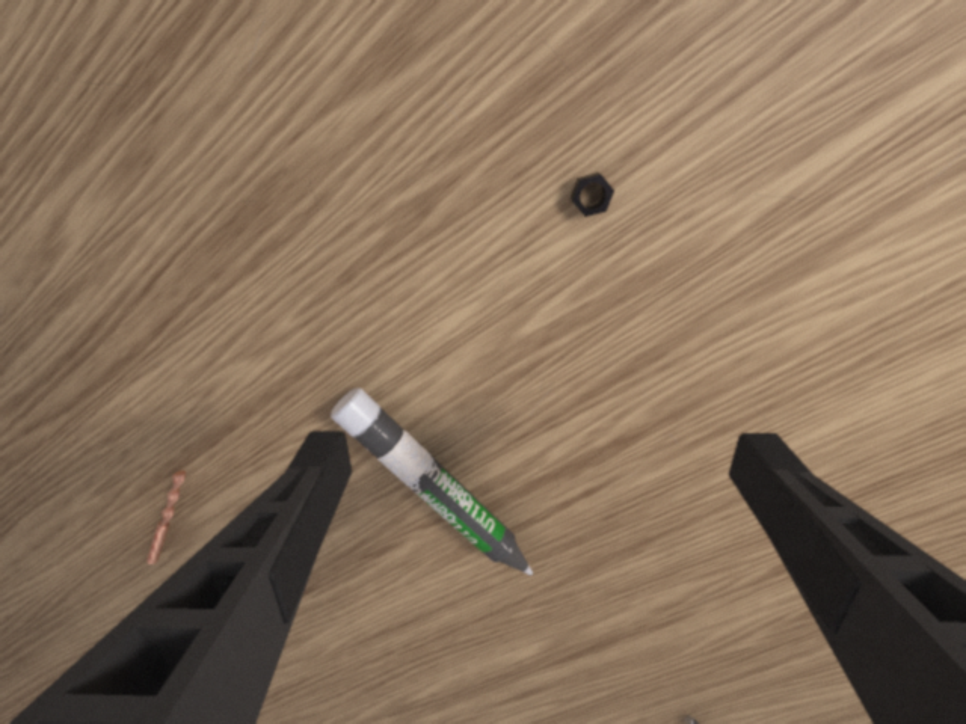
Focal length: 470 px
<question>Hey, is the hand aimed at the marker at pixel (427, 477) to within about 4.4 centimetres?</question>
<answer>No</answer>
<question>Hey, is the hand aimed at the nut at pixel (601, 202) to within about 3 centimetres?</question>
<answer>No</answer>
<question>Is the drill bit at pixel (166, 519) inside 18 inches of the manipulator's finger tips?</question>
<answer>Yes</answer>
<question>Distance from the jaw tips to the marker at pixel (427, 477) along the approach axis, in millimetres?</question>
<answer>Roughly 68 millimetres</answer>
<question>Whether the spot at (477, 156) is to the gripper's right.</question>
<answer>No</answer>
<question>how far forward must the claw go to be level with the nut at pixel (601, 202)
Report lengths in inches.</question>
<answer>Roughly 3.0 inches</answer>
